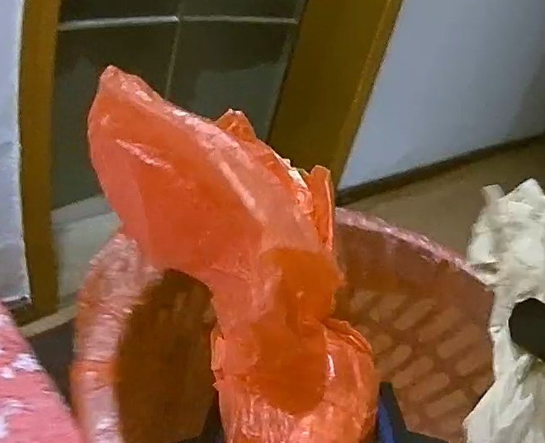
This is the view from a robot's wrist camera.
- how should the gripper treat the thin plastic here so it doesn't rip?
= Pinch a gathered, bunched-up part gently and avoid pulling hard on a single thin layer.
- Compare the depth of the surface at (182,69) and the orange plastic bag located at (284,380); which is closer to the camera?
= orange plastic bag located at (284,380)
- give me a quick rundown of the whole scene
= A crumpled orange plastic bag stands up in the middle, in front of a reddish basket with slotted sides. Pale crumpled material is at the right edge and something pink and white is at the lower left. Behind them are a brown frame with dark panels, a pale wall and a brownish floor.
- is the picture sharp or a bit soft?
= A bit soft, fine detail is smeared
